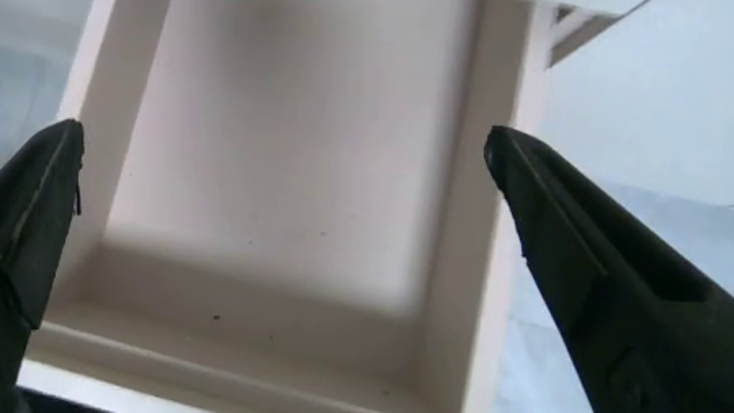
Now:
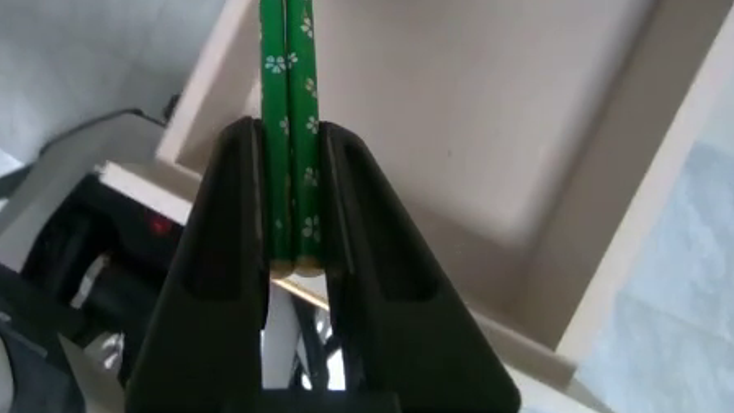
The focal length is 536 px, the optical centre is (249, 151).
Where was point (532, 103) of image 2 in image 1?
[388, 169]
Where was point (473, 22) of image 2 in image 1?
[317, 101]
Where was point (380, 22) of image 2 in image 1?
[228, 115]
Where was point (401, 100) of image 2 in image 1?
[265, 189]
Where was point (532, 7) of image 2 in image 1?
[367, 79]
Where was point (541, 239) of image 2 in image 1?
[428, 303]
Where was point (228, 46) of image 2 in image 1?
hidden
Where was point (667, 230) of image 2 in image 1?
hidden
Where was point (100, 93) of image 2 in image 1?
out of view
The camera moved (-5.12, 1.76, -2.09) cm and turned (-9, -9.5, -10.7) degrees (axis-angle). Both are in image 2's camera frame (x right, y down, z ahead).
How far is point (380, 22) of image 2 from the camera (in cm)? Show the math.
Same point in image 1: (228, 115)
Lens distortion: small
With the camera's turn undone = (228, 115) rotated by (9, 9.5, 10.7) degrees = (333, 33)
Shift in x = 333 - 380 = -47 px
Pixels from centre = 333 - 249 = 84 px
Depth = (focal length * move right - pixels from centre * move ahead) / shift = (536 * (-5.12) - 84 * (-2.09)) / (-47) = (-2744.32 - (-175.56)) / (-47) = -2568.76 / (-47) = 54.7 cm
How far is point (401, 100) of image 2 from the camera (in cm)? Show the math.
Same point in image 1: (265, 189)
Lens distortion: small
With the camera's turn undone = (265, 189) rotated by (9, 9.5, 10.7) degrees = (355, 116)
Shift in x = 355 - 401 = -46 px
Pixels from centre = 355 - 249 = 106 px
Depth = (focal length * move right - pixels from centre * move ahead) / shift = (536 * (-5.12) - 106 * (-2.09)) / (-46) = (-2744.32 - (-221.54)) / (-46) = -2522.78 / (-46) = 54.8 cm
